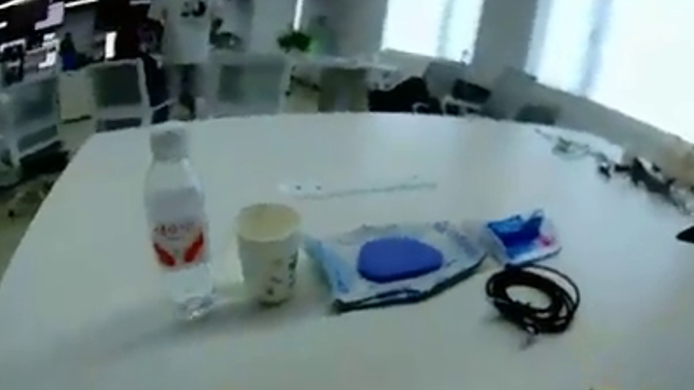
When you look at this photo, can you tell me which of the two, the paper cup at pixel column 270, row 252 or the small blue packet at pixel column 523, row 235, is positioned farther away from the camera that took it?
the small blue packet
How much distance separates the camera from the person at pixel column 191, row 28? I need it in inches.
around 75.2 inches
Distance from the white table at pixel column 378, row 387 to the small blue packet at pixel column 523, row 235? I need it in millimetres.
around 339 millimetres
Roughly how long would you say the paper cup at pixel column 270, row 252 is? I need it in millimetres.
around 100 millimetres
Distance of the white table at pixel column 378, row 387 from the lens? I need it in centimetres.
around 28.5 centimetres
